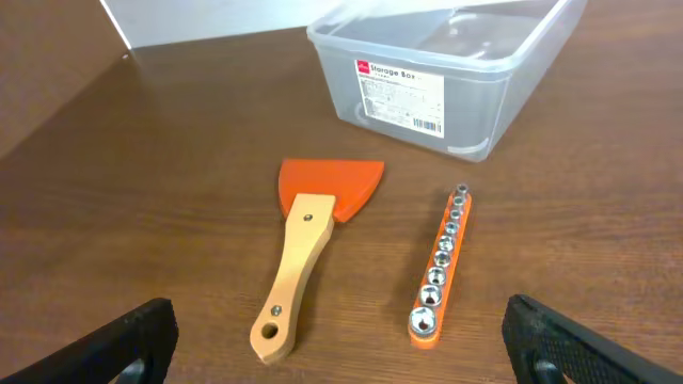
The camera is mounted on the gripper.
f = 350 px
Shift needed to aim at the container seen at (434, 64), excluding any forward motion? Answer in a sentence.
In the plane at right angles to the fingers, the tool must move to align with the container by 2.6in to the right and 1.8in up.
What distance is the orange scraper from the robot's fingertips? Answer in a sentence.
From the fingertips, the distance to the orange scraper comes to 8.2in.
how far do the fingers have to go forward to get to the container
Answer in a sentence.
The forward offset of the container from the gripper's fingertips along the gripper's axis is 7.4in.
